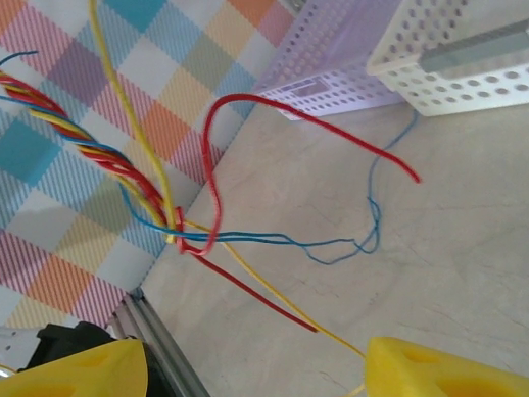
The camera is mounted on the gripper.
Guess how far the lilac basket at (317, 73) is from the lens. [millimetres] Digits only.
452
Guess how far the white basket at (491, 47) is from the lens. [millimetres] Digits only.
260
What's the planar correction from the current tool axis to the lilac basket at (317, 73) (millimetres)? Digits only. Use signs: + is left and down.
(-75, -8)
